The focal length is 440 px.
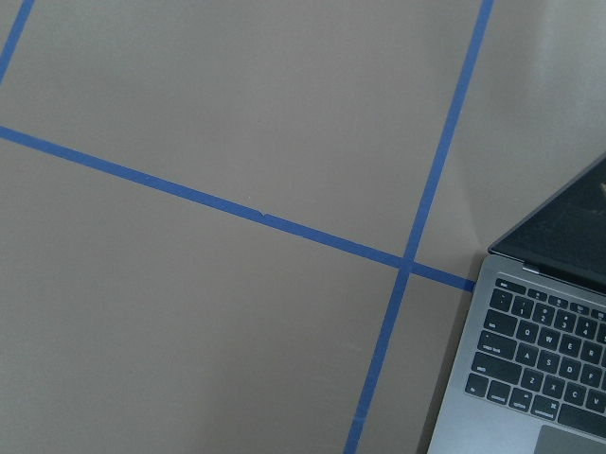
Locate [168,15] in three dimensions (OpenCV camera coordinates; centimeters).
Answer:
(-12.4, -19.6, 40.3)

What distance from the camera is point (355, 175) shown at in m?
0.393

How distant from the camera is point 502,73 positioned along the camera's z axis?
0.403m

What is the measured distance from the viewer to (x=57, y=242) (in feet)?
1.259

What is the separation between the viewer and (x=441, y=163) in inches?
15.56

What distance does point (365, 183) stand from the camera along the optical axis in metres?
0.392

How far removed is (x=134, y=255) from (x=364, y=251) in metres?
0.201

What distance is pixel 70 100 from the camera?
0.395 metres

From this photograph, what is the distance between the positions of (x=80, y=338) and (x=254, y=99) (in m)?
0.258

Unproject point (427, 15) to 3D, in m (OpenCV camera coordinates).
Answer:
(0.115, -0.198, 0.407)

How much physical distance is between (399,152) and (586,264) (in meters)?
0.176

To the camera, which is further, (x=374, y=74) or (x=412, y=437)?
(x=374, y=74)

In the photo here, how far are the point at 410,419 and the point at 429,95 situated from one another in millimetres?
287

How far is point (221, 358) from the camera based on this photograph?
0.377 m

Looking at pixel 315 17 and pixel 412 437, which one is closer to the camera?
pixel 412 437

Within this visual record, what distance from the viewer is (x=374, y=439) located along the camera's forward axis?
37.3cm

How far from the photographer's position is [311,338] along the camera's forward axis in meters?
0.380

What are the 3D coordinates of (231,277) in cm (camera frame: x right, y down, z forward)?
(-6.2, 4.3, 38.3)

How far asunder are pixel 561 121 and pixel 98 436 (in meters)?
0.492

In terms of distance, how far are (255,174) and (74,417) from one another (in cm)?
25.8
